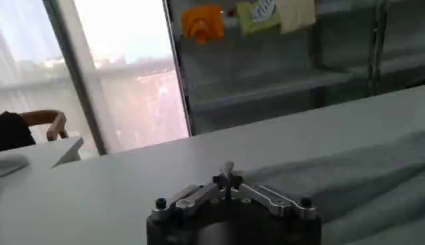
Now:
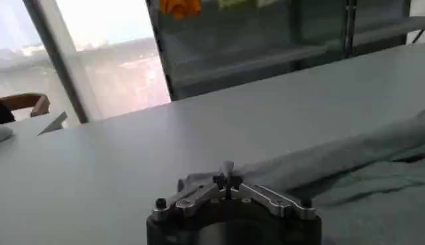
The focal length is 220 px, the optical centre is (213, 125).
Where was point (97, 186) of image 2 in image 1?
out of view
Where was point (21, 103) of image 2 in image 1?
[38, 119]
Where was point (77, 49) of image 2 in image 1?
[96, 65]
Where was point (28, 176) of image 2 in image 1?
[38, 227]
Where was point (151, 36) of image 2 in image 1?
[169, 57]
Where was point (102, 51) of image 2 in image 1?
[121, 70]
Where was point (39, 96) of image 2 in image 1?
[56, 114]
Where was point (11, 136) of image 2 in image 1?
[25, 165]
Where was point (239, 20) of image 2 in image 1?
[259, 44]
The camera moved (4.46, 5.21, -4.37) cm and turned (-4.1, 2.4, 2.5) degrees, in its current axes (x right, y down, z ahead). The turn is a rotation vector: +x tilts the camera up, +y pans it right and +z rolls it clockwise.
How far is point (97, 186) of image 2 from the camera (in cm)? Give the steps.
Same point in image 1: out of view, so can't triangulate
Depth by eye: about 30.9 cm
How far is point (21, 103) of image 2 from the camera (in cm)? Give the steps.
Same point in image 1: (38, 119)
Lens distortion: small
With the camera's turn undone = (38, 119) rotated by (4.1, -2.4, -2.5) degrees = (21, 111)
Parallax in y = 111 - 103 = 8 px, too small to triangulate
Depth by eye: about 139.8 cm
